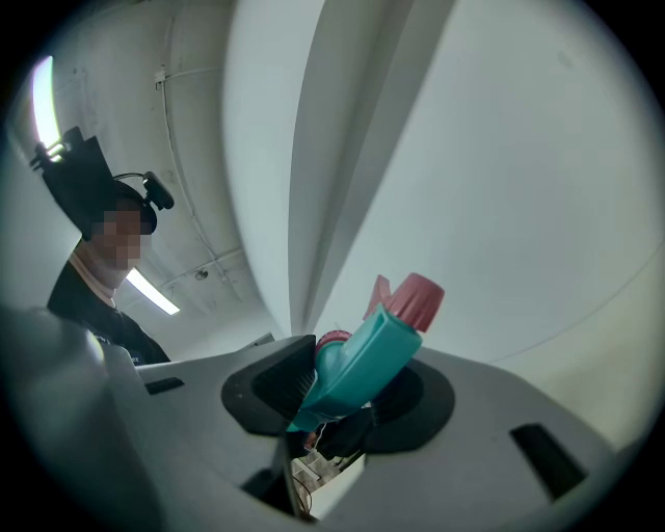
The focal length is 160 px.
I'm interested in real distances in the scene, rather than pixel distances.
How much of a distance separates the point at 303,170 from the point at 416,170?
26.7cm

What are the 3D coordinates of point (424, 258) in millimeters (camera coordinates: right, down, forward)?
(205, -8, 346)

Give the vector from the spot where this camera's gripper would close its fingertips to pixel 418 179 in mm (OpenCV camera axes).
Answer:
(174, -226, 179)

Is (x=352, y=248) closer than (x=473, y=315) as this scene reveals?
No

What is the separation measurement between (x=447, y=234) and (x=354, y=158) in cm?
30.3

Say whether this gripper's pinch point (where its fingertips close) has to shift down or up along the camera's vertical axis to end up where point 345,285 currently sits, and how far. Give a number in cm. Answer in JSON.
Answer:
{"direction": "down", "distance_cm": 4.7}

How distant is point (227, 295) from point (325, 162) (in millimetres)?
3636

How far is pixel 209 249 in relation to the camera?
1782 mm

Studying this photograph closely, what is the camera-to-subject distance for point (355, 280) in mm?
591

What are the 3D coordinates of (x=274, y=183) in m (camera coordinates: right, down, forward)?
(-0.195, -0.241, 0.434)

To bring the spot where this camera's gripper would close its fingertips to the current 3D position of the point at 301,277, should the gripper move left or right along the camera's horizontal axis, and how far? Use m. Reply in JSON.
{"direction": "left", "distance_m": 0.180}

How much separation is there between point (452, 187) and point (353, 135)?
0.280 metres

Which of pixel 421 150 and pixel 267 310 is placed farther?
pixel 267 310

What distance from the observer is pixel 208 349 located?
7.662ft

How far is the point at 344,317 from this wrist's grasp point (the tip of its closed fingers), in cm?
72.9

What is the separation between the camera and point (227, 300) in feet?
9.976

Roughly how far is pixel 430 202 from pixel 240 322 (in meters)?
3.687

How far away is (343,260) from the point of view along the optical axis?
1.977ft

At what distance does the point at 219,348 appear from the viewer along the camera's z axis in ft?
7.954

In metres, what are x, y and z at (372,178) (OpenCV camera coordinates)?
(0.088, -0.214, 0.369)

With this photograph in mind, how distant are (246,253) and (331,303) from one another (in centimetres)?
153.7

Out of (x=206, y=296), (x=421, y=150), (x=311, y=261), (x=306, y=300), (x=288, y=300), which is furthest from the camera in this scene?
(x=206, y=296)

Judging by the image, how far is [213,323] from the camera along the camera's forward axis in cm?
266.8

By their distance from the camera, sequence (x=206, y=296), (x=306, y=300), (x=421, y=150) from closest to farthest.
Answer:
(x=421, y=150), (x=306, y=300), (x=206, y=296)

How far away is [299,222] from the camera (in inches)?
19.58

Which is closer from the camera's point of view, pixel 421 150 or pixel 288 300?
pixel 421 150

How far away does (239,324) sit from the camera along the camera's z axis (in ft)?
9.282
